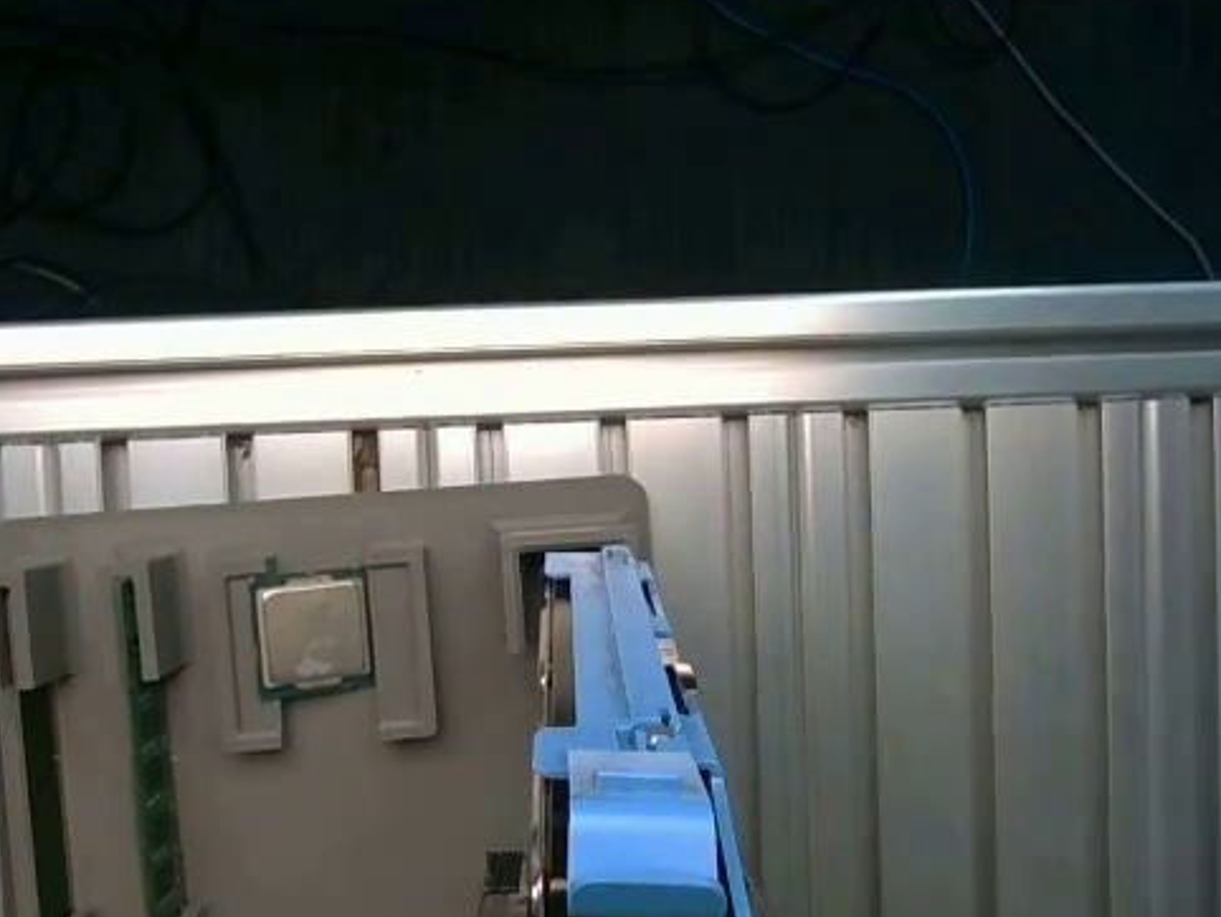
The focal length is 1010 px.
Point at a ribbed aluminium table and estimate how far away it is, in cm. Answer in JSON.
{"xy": [1022, 642], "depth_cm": 33.6}
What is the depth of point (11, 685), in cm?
29.3
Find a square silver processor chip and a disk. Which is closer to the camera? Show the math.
Square silver processor chip: at (312, 637), depth ≈ 31.0 cm
Disk: at (619, 667), depth ≈ 17.0 cm
Depths: 17.0 < 31.0
Closer: disk
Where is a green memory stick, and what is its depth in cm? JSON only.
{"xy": [153, 758], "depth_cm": 30.1}
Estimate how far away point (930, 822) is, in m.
0.336
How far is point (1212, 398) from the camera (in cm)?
33.6
